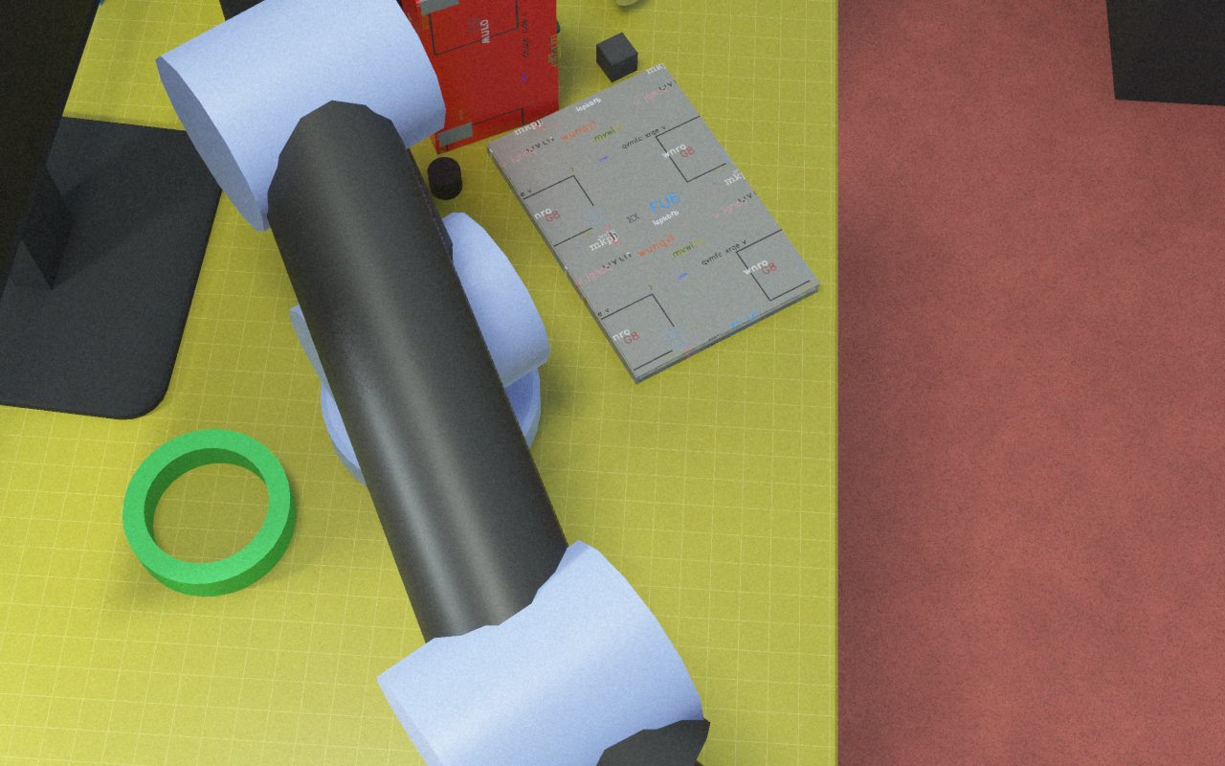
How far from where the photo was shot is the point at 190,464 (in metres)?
1.028

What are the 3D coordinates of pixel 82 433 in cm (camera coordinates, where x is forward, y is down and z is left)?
(104.4, 3.2, 33.9)

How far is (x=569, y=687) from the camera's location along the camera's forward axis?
72.0 cm

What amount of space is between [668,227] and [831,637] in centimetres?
29.9

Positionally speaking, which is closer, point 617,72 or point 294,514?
point 294,514

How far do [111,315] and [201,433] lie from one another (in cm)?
11.6

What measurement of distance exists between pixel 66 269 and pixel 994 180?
1345 millimetres

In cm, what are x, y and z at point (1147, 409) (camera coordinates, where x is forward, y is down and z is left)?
(196.4, 3.2, -64.4)

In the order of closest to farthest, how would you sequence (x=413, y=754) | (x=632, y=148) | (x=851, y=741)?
(x=413, y=754)
(x=632, y=148)
(x=851, y=741)

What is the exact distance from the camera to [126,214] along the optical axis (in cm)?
110.4

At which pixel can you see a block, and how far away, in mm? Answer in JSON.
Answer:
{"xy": [616, 56], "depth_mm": 1154}

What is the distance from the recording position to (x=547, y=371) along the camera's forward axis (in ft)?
3.506

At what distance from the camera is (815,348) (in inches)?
42.50

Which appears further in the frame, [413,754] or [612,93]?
[612,93]

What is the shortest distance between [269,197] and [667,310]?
32.8 cm

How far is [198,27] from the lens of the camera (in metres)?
1.187

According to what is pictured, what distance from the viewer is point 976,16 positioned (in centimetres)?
222.0

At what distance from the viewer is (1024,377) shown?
1980mm

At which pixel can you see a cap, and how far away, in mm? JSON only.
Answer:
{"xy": [445, 178], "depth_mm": 1110}
